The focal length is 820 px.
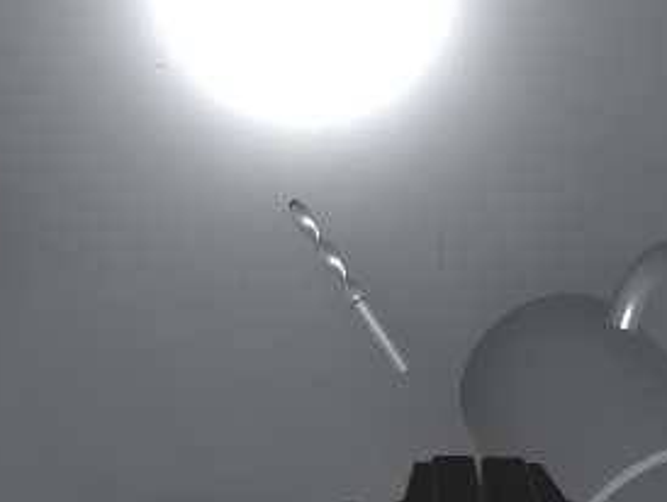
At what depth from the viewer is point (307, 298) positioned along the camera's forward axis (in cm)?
26.5

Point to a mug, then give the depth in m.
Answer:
(643, 413), 0.201 m

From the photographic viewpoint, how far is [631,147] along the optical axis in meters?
0.260

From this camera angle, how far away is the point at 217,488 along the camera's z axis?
285mm

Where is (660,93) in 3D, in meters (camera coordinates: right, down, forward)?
(0.104, -0.050, 0.255)

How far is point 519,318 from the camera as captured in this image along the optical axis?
267 mm

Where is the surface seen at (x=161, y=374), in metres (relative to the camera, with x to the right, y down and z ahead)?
(-0.055, 0.040, 0.269)

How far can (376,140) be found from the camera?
251 mm

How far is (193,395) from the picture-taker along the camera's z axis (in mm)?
272

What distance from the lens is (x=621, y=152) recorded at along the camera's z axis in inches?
10.25

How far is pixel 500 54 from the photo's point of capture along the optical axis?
0.808ft
